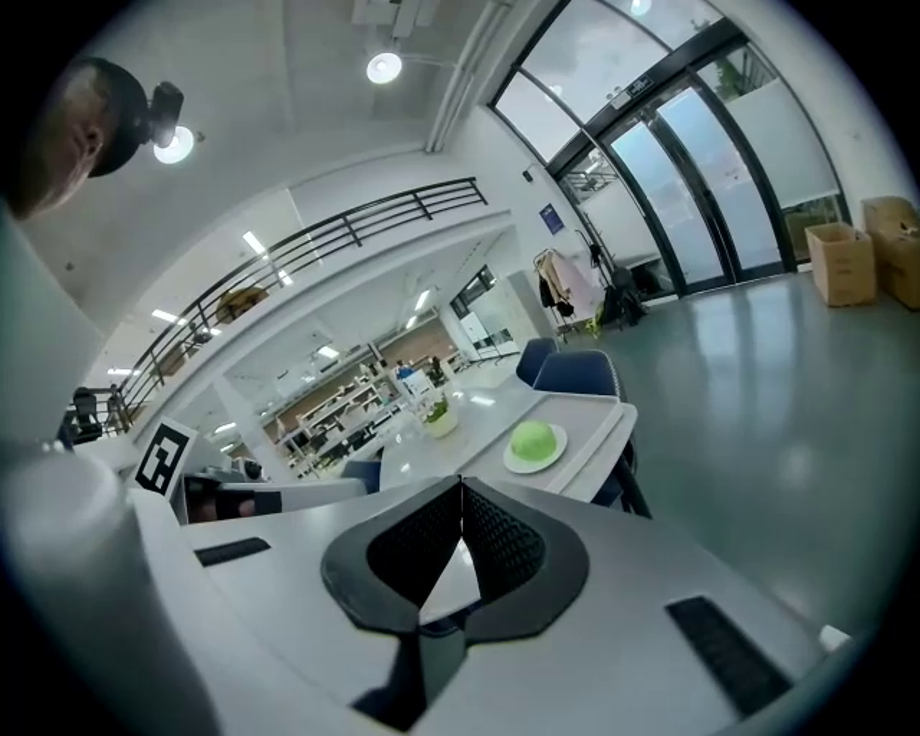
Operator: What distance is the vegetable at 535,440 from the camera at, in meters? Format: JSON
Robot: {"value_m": 0.431}
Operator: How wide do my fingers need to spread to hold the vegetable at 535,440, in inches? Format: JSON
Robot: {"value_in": 3.9}
